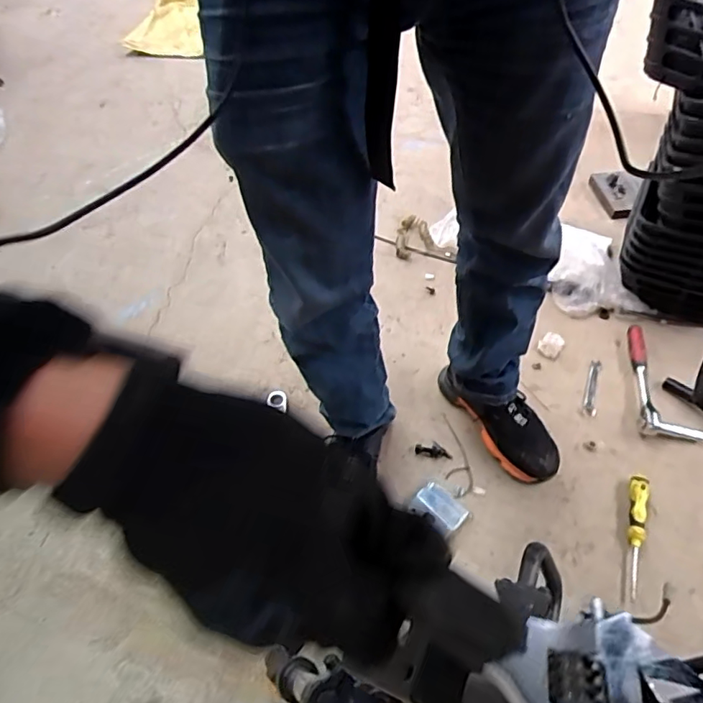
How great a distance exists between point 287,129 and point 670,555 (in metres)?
0.83

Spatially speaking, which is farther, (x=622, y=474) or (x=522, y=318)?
(x=622, y=474)

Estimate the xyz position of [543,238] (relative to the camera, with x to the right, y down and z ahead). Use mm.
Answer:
(228, -134, 613)

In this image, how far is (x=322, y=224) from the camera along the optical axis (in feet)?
1.60

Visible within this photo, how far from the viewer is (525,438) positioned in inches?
34.33

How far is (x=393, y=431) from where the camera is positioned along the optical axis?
0.96 metres

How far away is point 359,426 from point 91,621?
20.33 inches

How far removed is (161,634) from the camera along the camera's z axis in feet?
2.59

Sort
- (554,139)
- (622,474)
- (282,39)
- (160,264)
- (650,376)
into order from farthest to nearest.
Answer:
(160,264) > (650,376) > (622,474) > (554,139) > (282,39)

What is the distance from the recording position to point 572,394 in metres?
0.99

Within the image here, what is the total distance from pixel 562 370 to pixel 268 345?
0.60 m

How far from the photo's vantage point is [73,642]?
2.573 ft

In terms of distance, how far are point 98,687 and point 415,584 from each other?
2.552 feet

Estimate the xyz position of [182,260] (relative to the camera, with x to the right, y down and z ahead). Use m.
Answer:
(-0.423, -0.227, 1.289)

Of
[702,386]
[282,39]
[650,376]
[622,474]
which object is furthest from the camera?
[650,376]

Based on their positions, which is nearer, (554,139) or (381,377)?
(554,139)

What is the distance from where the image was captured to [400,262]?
3.998 ft

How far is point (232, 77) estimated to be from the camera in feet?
1.33

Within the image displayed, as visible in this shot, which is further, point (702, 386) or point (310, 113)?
point (310, 113)

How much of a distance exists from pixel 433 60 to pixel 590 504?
72.2 cm

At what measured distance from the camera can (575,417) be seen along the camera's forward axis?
96.3cm

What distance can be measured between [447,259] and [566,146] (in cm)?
68.0

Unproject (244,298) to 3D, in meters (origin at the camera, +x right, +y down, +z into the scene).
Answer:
(-0.245, -0.122, 1.187)
